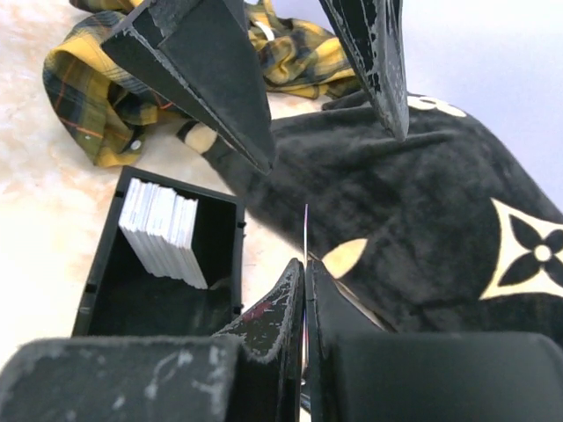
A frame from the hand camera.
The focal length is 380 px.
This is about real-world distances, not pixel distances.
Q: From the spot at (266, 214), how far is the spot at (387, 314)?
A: about 196 millimetres
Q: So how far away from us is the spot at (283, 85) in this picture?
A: about 663 millimetres
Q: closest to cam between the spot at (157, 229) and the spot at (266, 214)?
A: the spot at (157, 229)
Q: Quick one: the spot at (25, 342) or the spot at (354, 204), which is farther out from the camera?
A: the spot at (354, 204)
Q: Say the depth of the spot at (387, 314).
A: about 463 millimetres
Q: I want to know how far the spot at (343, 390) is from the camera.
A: about 38 millimetres
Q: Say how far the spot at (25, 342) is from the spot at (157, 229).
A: about 134 millimetres
